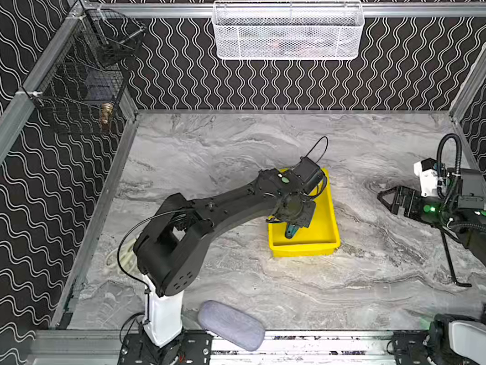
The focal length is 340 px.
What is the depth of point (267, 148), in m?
1.130
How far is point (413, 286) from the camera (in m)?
0.853
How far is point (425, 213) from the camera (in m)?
0.740
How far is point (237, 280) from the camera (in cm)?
86.2
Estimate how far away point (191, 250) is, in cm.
47.5
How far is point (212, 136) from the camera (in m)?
1.158
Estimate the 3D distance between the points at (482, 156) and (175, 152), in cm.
101.4
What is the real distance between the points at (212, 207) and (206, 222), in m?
0.044
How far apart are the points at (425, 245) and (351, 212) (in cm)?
20.9
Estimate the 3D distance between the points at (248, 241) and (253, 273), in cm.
8.9
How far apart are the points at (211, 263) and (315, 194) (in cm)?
34.7
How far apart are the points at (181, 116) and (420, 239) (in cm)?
86.6
